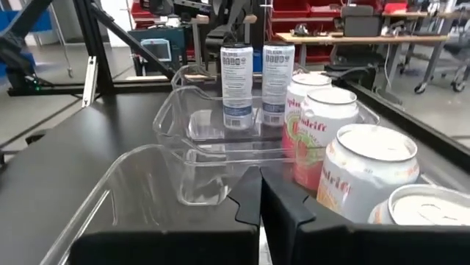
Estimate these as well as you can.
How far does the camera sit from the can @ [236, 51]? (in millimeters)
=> It's 402 mm away.
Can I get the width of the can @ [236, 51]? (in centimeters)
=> About 5.4 cm, judging by the image.
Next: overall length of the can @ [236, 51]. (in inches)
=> Around 6.2 in long.
